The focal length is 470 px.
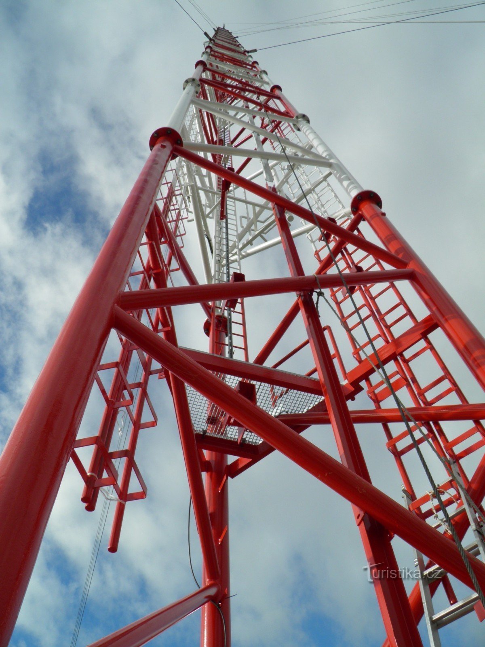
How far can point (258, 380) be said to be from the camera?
4.77m

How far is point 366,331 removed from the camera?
3.95 m

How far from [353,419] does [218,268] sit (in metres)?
4.44

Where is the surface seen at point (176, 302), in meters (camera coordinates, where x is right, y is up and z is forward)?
(-0.55, 0.17, 3.94)

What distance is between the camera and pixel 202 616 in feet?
14.6

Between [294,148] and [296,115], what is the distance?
2.16 m

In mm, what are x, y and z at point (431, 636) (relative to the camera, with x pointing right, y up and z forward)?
(1359, -2252, 3393)

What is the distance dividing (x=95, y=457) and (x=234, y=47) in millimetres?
17239

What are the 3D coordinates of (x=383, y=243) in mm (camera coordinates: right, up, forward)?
(1794, 1014, 5988)

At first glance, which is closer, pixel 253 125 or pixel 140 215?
pixel 140 215

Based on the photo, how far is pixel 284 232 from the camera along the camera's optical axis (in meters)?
5.91

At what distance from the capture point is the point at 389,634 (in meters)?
2.75

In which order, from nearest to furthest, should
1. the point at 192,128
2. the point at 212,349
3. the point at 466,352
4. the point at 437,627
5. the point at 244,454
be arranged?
the point at 437,627, the point at 466,352, the point at 244,454, the point at 212,349, the point at 192,128

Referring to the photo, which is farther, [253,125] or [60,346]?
[253,125]

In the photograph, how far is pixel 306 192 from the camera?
9164 millimetres

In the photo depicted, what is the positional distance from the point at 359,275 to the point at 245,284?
1381mm

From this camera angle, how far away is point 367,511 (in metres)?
2.89

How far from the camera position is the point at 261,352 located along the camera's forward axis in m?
5.96

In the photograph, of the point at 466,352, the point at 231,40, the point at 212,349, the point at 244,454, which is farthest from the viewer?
the point at 231,40

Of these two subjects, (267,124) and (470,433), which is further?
(267,124)

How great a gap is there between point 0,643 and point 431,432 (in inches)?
183

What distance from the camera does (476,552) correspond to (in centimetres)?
433

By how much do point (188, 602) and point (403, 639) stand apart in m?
1.87
